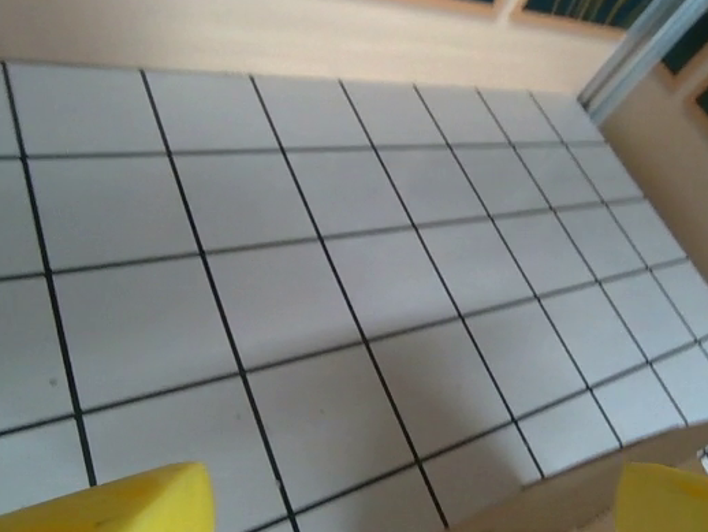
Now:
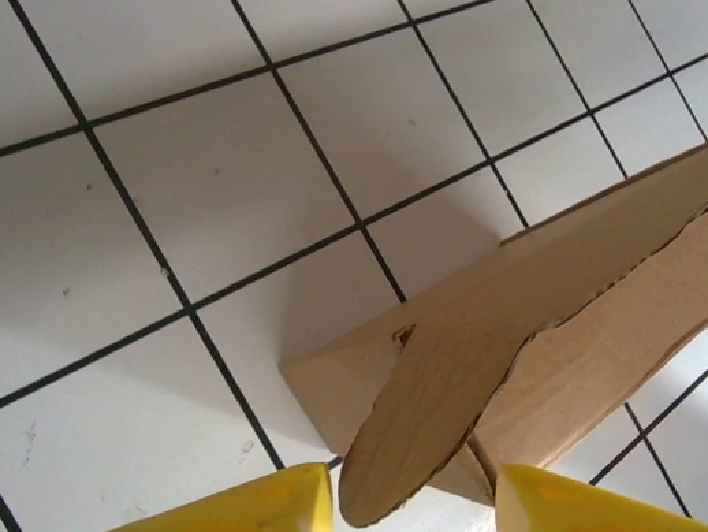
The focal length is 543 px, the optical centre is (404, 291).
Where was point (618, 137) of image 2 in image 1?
[612, 409]
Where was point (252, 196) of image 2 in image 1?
[344, 432]
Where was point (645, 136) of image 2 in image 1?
[633, 409]
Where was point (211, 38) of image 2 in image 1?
[328, 320]
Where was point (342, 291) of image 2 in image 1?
[401, 514]
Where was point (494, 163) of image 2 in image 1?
[517, 422]
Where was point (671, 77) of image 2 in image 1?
[650, 365]
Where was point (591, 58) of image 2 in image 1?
[588, 348]
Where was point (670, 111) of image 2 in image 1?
[650, 391]
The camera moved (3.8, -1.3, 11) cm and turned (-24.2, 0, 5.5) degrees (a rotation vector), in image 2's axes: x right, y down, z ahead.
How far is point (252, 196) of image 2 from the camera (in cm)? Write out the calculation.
Same point in image 1: (344, 432)
Lens distortion: small
With the camera's turn undone = (344, 432) rotated by (24.2, 0, -5.5) degrees = (348, 204)
Disparity in x = 348 - 252 = 96 px
Pixels from centre = 348 - 404 = -56 px
Depth = (focal length * move right - pixels from centre * move ahead) / disparity = (543 * 3.8 - (-56) * 11) / 96 = (2063.4 - (-616)) / 96 = 2679.4 / 96 = 27.9 cm
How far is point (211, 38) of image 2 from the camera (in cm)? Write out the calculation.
Same point in image 1: (328, 320)
Lens distortion: small
With the camera's turn undone = (328, 320) rotated by (24.2, 0, -5.5) degrees = (315, 89)
Disparity in x = 315 - 211 = 104 px
Pixels from centre = 315 - 404 = -89 px
Depth = (focal length * move right - pixels from centre * move ahead) / disparity = (543 * 3.8 - (-89) * 11) / 104 = (2063.4 - (-979)) / 104 = 3042.4 / 104 = 29.3 cm
